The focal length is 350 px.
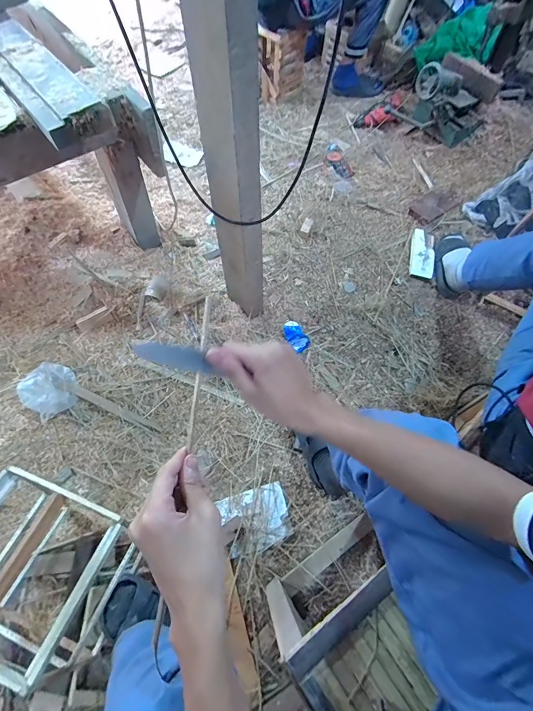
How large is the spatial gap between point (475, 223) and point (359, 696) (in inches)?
56.93

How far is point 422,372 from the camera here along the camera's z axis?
1069mm

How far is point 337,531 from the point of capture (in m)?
0.829

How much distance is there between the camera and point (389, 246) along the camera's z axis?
1.315m

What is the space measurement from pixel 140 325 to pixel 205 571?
2.995 feet

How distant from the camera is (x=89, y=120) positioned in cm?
68.9

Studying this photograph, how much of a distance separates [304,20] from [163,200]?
96.3cm

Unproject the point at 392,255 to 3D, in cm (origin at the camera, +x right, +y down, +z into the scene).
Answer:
(46.7, -37.0, 129.8)

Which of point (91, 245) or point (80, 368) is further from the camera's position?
point (91, 245)

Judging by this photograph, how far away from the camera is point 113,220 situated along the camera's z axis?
1.263 m

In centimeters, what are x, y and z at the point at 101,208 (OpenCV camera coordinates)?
(-61.2, -54.5, 129.9)

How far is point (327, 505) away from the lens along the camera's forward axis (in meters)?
0.861

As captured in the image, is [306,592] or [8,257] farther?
[8,257]

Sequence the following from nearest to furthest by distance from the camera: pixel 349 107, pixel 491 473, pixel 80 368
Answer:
pixel 491 473
pixel 80 368
pixel 349 107

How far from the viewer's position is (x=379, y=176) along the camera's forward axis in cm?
151.4

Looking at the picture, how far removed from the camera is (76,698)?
660mm

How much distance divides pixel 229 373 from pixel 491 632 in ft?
1.319

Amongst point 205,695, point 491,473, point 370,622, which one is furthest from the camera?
point 370,622

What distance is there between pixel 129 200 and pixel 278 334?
604 mm

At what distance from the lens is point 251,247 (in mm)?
865

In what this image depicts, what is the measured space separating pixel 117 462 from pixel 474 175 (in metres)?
1.687

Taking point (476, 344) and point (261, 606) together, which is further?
point (476, 344)

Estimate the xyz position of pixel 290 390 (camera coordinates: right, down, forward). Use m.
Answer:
(0.025, 0.038, 0.378)
